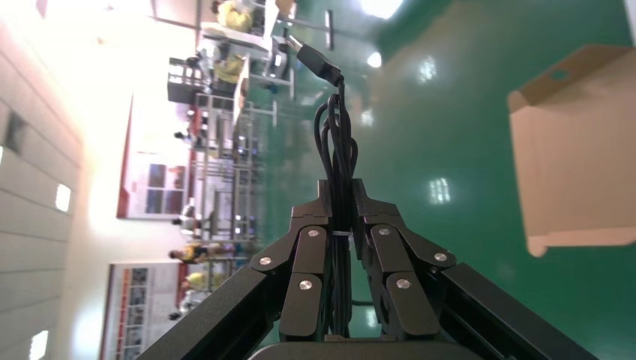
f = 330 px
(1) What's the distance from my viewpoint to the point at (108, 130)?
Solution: Approximately 335.5 centimetres
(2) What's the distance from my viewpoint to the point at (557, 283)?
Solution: Approximately 48.3 centimetres
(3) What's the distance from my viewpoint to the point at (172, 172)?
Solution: Approximately 342.7 centimetres
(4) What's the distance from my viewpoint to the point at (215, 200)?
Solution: Approximately 332.7 centimetres
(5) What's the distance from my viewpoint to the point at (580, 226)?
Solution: Approximately 44.8 centimetres
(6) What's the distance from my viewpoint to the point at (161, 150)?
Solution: Approximately 341.9 centimetres
